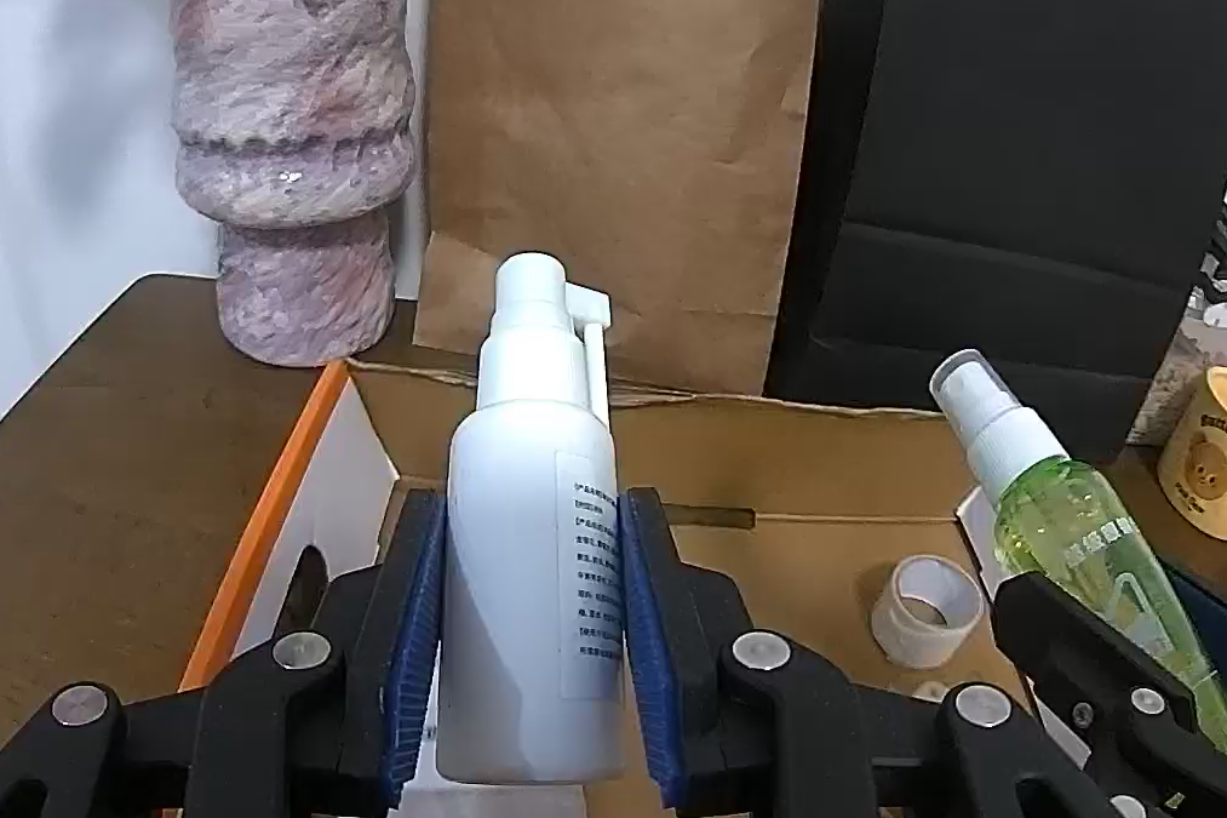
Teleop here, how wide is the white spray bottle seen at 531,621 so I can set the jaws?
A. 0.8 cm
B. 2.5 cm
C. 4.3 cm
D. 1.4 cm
B

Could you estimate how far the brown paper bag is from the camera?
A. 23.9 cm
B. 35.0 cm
B

